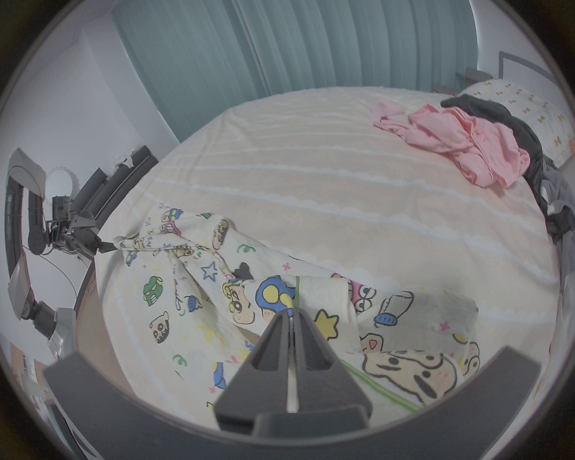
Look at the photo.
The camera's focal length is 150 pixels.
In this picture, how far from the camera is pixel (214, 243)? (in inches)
~7.7 in.
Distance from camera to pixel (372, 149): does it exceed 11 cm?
Yes.
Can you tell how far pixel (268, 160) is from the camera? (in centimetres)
~31.0 cm.
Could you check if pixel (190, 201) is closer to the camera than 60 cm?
Yes.
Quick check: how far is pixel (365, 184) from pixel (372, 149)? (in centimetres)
~11.0 cm.
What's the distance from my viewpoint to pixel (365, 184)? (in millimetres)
~203 mm.
